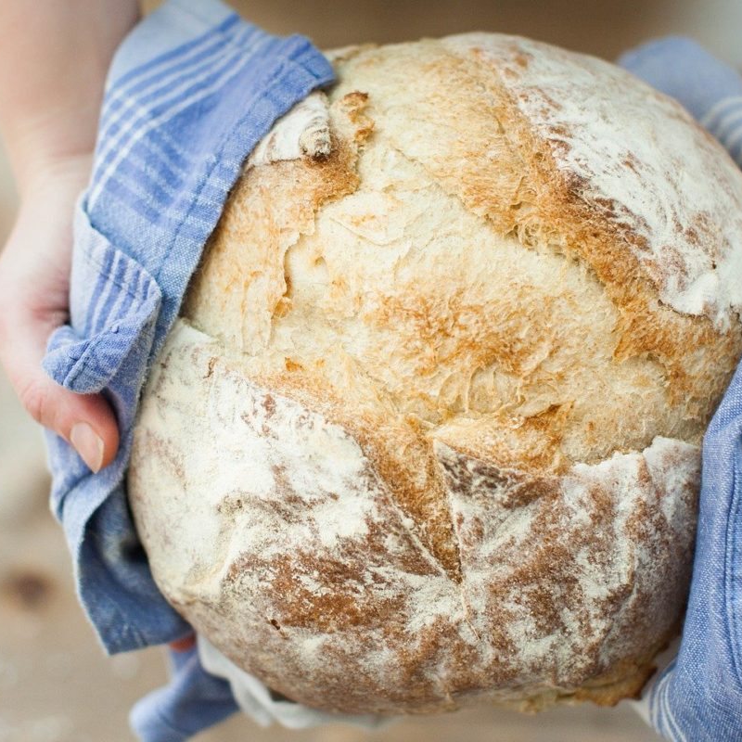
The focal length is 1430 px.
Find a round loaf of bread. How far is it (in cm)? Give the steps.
Pixel: (454, 385)
Endpoints: (300, 699), (603, 64)
Apparent size = sqrt((603 - 300)**2 + (699 - 64)**2) = 704 px
Physical size ~ 24.0 cm
Depth = focal length * physical size / apparent size = 1430 * 24.0 / 704 = 48.8 cm
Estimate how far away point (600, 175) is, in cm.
48.6
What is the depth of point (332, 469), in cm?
47.7
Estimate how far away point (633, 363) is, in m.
0.490
